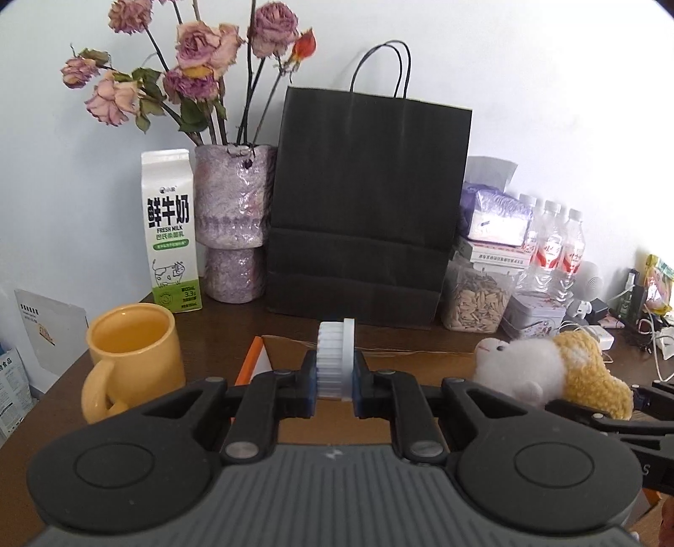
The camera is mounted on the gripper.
Tell me the distance between the yellow mug at column 130, row 358 and the spot at column 148, row 69. No need to be exact. Don't use digits.

Three hundred eighty-five millimetres.

Tell me the distance between the milk carton at column 170, row 232 and the black paper bag at column 366, row 211. No need to be exact. Don't use digits.

Two hundred sixty-three millimetres.

Tell me the distance between the spot at column 148, row 328 and the purple vase at column 234, row 227. No need to be exact. Don't use digits.

One hundred eighty-five millimetres.

Tell me the distance between the spot at column 592, row 241 and the spot at column 308, row 160. No need to be exact. Don't use digits.

Five hundred ninety-nine millimetres.

Tell me the distance between the spot at column 194, row 311 and the spot at column 423, row 375. No need to be exact. Don't use digits.

Three hundred thirty-three millimetres.

How far into the scene is the yellow mug at column 130, row 358, counting from the camera? No need to be exact. Don't use digits.

Two hundred seventeen millimetres.

